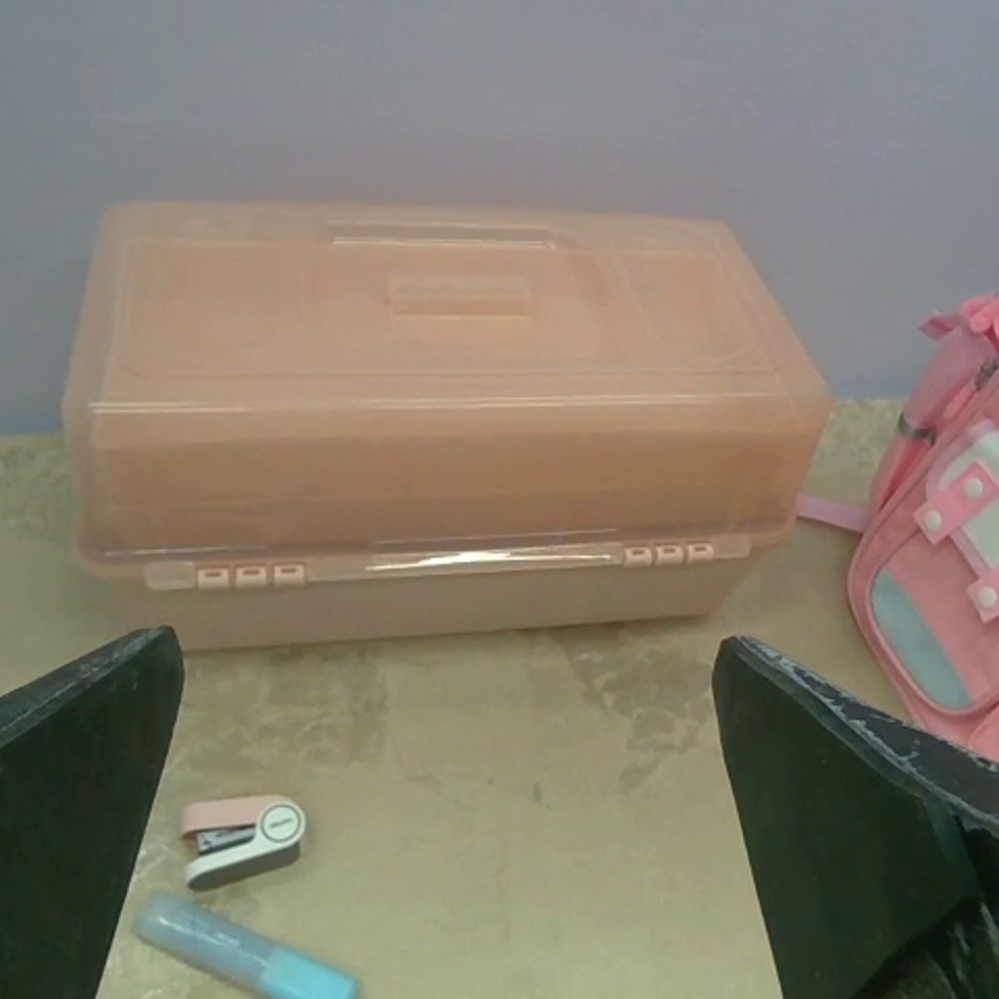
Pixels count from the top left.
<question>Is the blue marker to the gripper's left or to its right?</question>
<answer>left</answer>
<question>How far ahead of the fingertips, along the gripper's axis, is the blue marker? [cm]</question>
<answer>6.2cm</answer>
